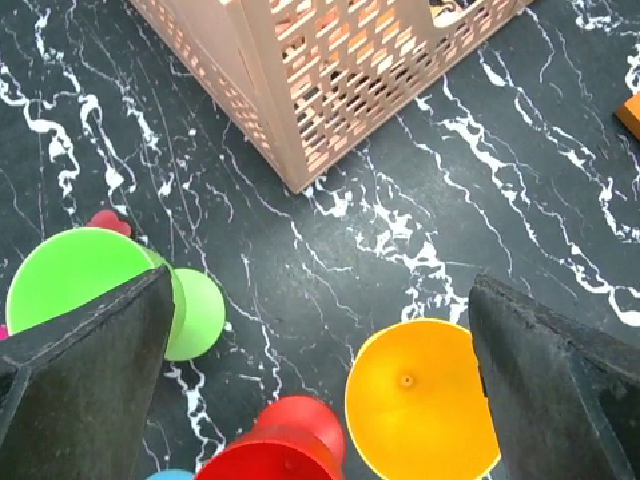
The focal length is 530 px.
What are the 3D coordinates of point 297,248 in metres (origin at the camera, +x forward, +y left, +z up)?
(0.439, 0.019, -0.006)

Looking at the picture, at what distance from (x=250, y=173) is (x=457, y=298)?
202 millimetres

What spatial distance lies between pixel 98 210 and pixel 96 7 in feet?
0.647

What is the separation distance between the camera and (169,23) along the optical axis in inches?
14.21

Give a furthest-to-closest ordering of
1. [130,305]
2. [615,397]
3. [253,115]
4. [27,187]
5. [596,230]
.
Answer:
[27,187] > [596,230] > [253,115] > [130,305] > [615,397]

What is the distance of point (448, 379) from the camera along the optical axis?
0.339 meters

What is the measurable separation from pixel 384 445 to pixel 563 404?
0.738 feet

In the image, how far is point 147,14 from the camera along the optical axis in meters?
0.431

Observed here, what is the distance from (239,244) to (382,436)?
202 mm

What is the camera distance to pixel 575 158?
44.0 centimetres

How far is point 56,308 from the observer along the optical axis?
0.977 feet

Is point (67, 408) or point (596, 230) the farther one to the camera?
point (596, 230)

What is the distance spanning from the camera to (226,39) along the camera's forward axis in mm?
220

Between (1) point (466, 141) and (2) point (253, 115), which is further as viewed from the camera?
(1) point (466, 141)

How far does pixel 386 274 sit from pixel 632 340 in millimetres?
202

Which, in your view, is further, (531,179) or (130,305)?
(531,179)

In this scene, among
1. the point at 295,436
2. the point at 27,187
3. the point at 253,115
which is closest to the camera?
the point at 295,436

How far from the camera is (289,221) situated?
1.452ft

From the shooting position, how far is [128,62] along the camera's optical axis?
47.3 centimetres

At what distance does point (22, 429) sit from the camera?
78mm

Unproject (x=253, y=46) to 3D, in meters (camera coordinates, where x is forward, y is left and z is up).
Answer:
(0.212, 0.027, 0.079)

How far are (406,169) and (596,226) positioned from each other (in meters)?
0.164

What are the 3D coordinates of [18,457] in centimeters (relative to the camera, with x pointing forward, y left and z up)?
(7.7, 4.4, -3.2)
